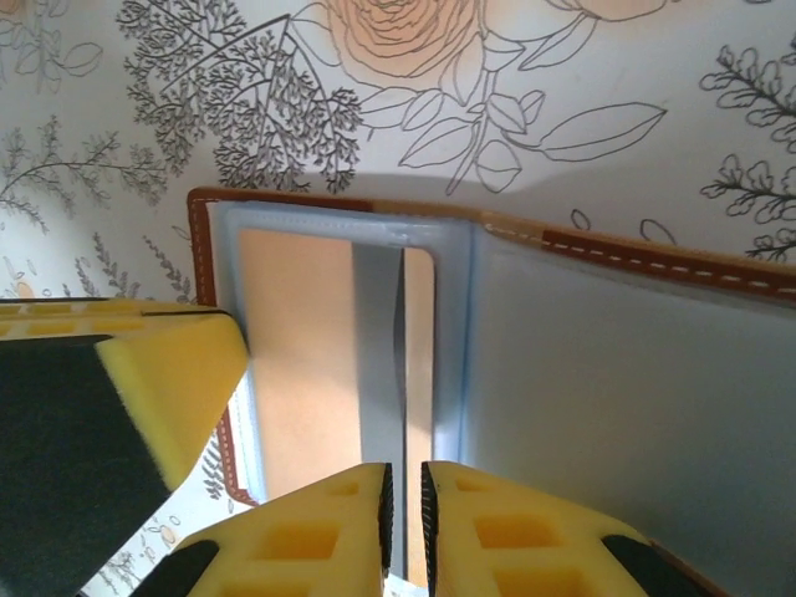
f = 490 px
Operator: Approach-axis distance from fingertips to the tan-orange credit card located at x=299, y=347, please. I need it in centimeters. Just the number.
Robot: 3.3
Operator: How far is the open holder located at x=622, y=398 from me, looking through this camera (centimeters)? Just the number.
Robot: 9.0
Operator: I need to center on the open holder located at x=622, y=398. Shift left or right?
Robot: right
Operator: how much do we shift the wrist sideways to center the fingers on the tan-orange credit card located at x=299, y=347
I need it in centimeters. Just the number. Use signs: + is right.
Robot: -2.6
